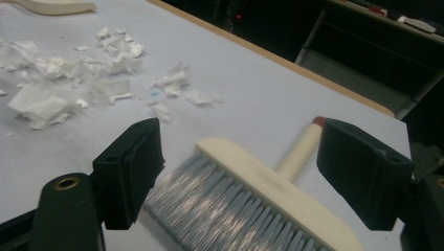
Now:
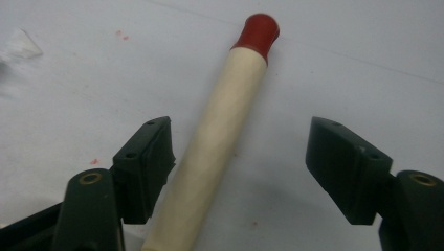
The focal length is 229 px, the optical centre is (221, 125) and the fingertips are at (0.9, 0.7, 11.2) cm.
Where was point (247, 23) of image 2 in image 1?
[314, 119]
